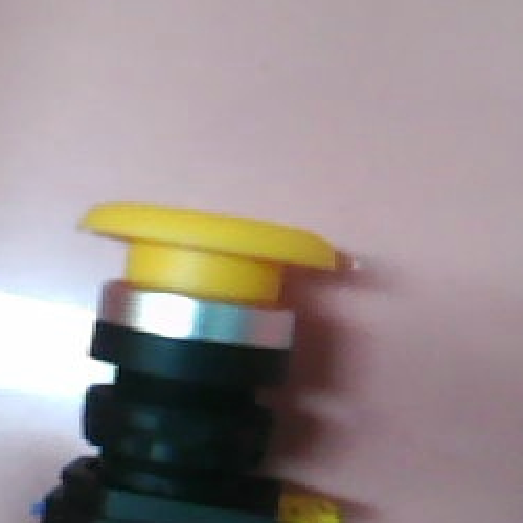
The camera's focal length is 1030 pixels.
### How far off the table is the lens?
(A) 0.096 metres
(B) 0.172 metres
B

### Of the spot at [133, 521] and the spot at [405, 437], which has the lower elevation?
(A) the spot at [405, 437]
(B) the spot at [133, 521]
A

